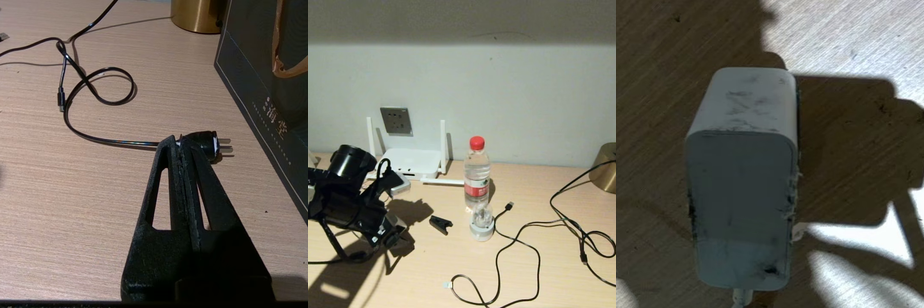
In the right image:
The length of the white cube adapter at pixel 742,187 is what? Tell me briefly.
It comes to about 0.06 meters.
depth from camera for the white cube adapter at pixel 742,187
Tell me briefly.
Roughly 0.10 meters.
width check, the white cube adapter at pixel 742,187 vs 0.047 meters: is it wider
no
